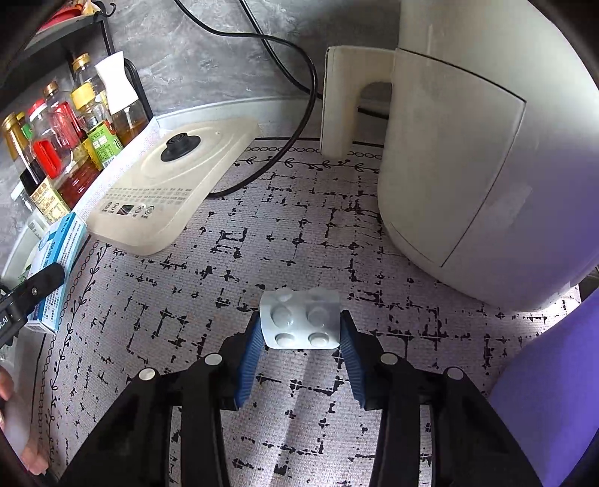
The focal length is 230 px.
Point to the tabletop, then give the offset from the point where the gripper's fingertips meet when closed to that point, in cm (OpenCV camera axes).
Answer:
(262, 232), offset (-3.1, -5.6, 5.6)

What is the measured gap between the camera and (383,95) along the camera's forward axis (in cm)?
21.5

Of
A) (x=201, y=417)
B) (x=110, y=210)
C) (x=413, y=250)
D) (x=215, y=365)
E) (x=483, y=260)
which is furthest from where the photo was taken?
(x=110, y=210)

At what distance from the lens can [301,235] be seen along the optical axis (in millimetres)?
181

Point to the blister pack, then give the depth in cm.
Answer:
(300, 319), 11.7 cm

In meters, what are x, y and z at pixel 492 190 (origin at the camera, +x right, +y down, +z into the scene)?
(0.086, -0.029, 0.073)

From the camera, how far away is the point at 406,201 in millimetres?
127

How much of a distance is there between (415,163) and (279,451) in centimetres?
18.0

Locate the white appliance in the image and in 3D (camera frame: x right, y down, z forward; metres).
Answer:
(483, 150), at (0.077, -0.044, 0.065)

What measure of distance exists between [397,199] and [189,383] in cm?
14.7

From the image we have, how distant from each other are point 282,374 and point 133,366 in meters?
0.12

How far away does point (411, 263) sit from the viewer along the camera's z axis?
6.24 inches

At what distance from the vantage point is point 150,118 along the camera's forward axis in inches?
10.86

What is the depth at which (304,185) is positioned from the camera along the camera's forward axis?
21.6 cm

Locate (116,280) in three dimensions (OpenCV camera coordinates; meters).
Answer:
(-0.177, 0.023, 0.171)

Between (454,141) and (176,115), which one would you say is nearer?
(454,141)

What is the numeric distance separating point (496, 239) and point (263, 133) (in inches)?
11.69

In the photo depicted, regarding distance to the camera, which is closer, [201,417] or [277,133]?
[201,417]

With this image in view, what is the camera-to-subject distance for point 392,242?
17.1cm

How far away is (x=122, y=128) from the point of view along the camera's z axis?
0.777 feet
